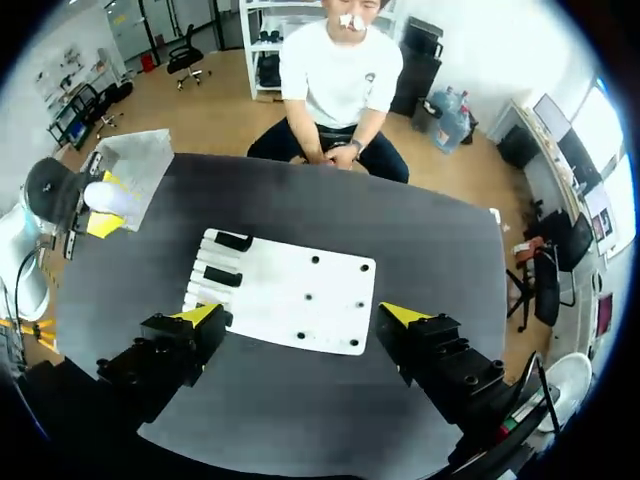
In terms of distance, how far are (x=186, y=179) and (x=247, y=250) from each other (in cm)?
23.1

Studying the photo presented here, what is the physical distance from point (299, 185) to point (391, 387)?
1.312 ft

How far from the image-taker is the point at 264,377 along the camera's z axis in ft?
0.864

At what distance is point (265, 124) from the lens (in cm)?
152.5

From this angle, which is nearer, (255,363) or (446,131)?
(255,363)

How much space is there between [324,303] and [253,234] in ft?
0.537

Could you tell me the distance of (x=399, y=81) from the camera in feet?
4.545

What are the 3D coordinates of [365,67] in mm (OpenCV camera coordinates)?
(196, -573, 545)

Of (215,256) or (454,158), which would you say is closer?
(215,256)

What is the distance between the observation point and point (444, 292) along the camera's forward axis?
0.323 metres

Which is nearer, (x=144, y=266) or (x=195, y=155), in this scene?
(x=144, y=266)

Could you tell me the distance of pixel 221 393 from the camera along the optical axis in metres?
0.245

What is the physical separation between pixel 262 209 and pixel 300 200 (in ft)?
0.232

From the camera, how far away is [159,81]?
6.616ft

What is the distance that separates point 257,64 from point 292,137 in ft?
4.483

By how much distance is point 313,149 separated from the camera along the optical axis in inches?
27.51

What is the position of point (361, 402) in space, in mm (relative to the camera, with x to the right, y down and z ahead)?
(84, 269, 249)

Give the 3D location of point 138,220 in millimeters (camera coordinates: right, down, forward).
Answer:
(-362, -27, 344)

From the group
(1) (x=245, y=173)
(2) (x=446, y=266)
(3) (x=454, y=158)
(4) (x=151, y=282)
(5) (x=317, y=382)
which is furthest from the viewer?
(3) (x=454, y=158)

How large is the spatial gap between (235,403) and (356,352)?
21.3cm

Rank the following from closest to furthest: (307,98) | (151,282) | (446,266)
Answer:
(151,282) → (446,266) → (307,98)

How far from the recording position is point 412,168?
4.580 ft

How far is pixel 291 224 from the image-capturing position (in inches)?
14.32
